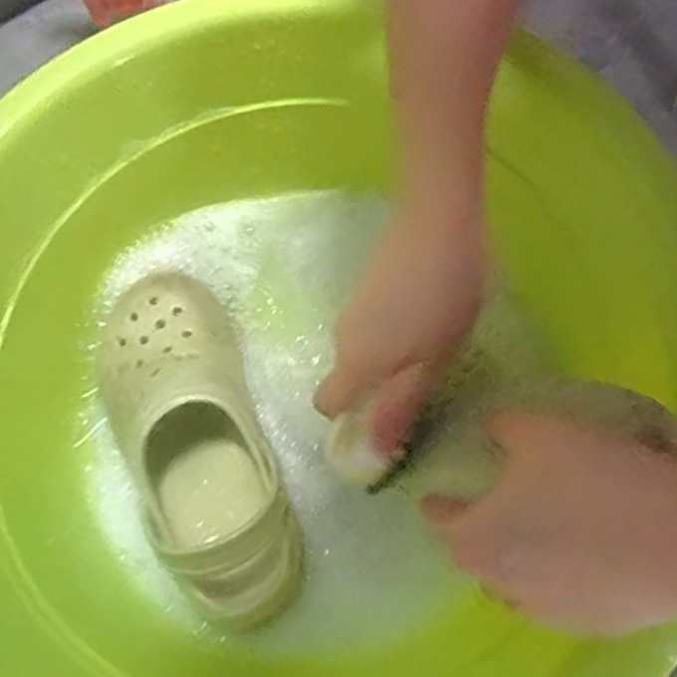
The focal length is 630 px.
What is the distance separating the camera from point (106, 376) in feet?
1.506

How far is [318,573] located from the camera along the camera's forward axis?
0.422 meters

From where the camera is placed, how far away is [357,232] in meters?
0.509

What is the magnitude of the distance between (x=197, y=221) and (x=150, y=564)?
26.5cm

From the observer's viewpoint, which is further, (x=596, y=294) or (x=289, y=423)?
(x=289, y=423)

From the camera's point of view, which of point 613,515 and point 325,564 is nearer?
point 613,515

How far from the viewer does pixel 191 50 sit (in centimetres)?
41.4

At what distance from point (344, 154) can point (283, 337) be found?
14.9cm

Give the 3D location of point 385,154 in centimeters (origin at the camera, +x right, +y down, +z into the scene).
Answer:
(3.6, -13.8, 47.1)

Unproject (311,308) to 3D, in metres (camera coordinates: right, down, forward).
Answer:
(-0.022, -0.024, 0.504)

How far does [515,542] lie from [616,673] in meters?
0.085

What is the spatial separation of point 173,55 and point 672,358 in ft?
1.160

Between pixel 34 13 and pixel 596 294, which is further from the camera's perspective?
pixel 34 13

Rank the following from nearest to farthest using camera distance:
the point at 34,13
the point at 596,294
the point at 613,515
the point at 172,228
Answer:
the point at 613,515
the point at 596,294
the point at 172,228
the point at 34,13

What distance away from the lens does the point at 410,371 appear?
318 millimetres

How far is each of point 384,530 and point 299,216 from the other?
25.7cm

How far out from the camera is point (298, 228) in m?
0.518

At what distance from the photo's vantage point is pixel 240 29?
1.343 ft

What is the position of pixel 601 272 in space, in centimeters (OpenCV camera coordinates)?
(14.4, -3.6, 34.3)

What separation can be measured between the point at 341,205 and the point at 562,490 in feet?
1.087

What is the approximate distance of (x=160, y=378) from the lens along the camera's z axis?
0.423m

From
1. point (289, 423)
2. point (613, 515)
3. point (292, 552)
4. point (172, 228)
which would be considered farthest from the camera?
point (172, 228)

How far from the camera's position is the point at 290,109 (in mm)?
456
